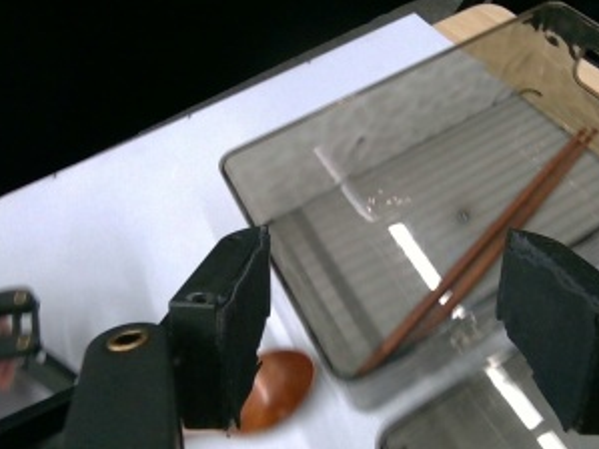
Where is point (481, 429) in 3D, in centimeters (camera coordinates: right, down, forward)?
(9.6, 10.8, 22.0)

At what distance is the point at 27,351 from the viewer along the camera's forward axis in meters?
0.220

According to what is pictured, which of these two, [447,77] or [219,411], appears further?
[447,77]

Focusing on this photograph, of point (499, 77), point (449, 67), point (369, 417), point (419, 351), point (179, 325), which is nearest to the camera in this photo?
point (179, 325)

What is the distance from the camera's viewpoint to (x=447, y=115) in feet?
1.080

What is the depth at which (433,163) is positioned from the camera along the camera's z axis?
1.061 ft

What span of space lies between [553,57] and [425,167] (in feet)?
0.420

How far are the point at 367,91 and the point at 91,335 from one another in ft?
0.807

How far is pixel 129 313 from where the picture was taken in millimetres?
310

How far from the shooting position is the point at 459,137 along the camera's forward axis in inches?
13.06

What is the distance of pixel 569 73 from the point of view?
12.01 inches

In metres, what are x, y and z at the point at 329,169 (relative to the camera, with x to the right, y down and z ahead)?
(0.022, -0.040, 0.315)

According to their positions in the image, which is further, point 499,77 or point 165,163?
point 165,163

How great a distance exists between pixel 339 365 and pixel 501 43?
0.823ft

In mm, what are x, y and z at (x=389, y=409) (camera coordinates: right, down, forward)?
(50, 103, 237)

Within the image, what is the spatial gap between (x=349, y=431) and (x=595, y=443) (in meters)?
0.126

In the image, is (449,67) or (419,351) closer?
(419,351)

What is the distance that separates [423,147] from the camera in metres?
0.333

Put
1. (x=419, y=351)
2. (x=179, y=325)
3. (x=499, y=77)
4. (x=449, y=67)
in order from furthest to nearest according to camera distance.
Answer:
(x=499, y=77), (x=449, y=67), (x=419, y=351), (x=179, y=325)

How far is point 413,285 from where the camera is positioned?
274 mm

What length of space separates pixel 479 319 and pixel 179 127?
313 mm

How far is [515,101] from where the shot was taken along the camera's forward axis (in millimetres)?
340

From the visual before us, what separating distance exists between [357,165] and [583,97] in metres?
0.176
